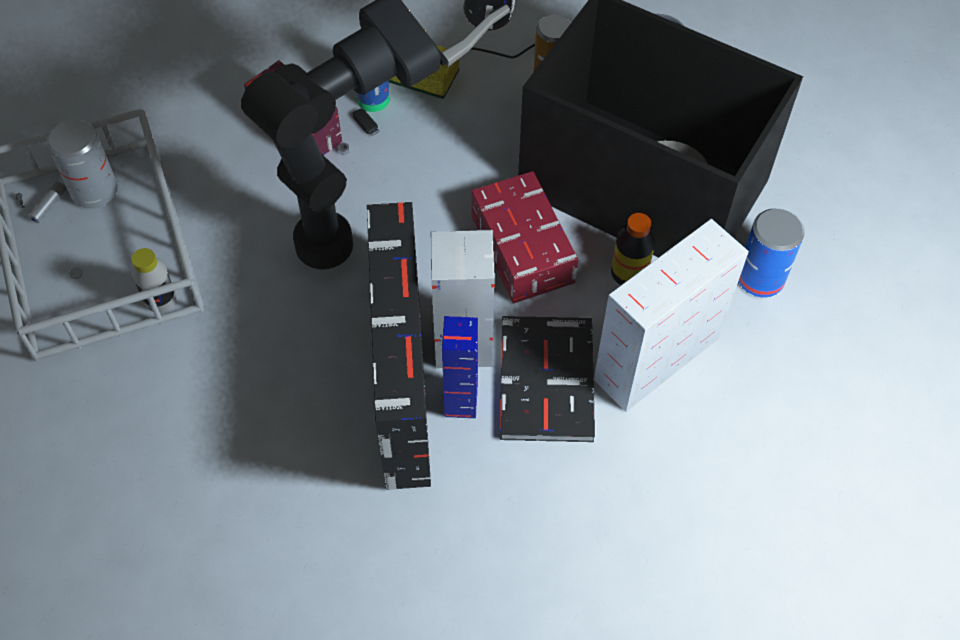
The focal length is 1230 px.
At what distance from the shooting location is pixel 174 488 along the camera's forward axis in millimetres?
1518

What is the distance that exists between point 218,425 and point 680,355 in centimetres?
59.3

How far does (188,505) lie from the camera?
4.942 ft

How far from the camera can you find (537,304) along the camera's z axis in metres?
1.656

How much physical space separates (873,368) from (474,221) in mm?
571

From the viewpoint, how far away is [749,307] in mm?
1655

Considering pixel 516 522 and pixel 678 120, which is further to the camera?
pixel 678 120

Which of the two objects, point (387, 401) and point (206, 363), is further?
point (206, 363)

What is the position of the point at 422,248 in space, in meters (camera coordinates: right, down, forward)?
(-0.080, -0.099, 1.702)

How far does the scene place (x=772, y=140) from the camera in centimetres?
159.4

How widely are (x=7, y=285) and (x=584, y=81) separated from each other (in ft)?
2.749

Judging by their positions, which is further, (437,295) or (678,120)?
(678,120)

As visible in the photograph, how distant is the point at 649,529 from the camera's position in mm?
1493

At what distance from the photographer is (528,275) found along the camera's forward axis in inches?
63.34

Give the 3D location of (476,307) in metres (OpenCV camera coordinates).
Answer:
(-0.004, -0.015, 1.477)

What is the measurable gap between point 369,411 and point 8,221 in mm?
588

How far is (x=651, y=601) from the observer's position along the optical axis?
56.97 inches

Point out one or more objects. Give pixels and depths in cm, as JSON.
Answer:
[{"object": "box", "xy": [463, 285], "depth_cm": 143.4}]
